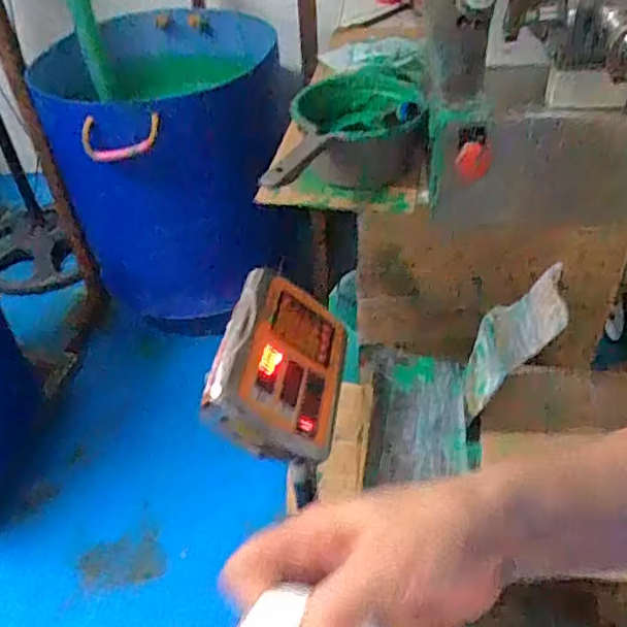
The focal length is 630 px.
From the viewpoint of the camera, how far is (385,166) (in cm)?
91.1

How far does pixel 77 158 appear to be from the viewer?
1.387m

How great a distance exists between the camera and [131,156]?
1.325 m

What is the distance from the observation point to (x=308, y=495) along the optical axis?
926 millimetres

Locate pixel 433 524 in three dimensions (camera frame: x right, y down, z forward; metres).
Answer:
(0.050, 0.087, 0.260)

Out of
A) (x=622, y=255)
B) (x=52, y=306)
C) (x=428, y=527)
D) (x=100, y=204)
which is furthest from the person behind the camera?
(x=52, y=306)

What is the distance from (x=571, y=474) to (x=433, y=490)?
8.4 centimetres

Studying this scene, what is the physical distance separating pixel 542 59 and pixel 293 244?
903mm

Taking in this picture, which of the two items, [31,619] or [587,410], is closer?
[587,410]

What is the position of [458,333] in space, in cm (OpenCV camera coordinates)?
(28.1, 3.9, 122.1)

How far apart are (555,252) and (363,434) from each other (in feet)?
1.718

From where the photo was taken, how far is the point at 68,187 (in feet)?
4.832

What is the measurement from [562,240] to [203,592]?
3.455 ft

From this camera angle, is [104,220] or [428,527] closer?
[428,527]

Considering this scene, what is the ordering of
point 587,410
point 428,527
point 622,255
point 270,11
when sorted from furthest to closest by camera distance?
1. point 270,11
2. point 622,255
3. point 587,410
4. point 428,527

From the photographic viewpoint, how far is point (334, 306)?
4.474ft

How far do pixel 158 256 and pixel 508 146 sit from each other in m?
1.009

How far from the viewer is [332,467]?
4.366 feet

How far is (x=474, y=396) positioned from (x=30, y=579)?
41.17 inches

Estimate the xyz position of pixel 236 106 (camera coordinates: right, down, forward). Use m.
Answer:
(-0.156, -0.420, 1.276)

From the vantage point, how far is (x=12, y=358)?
138.9 centimetres

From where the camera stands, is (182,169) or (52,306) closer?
(182,169)

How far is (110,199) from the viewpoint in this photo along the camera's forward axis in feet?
4.740
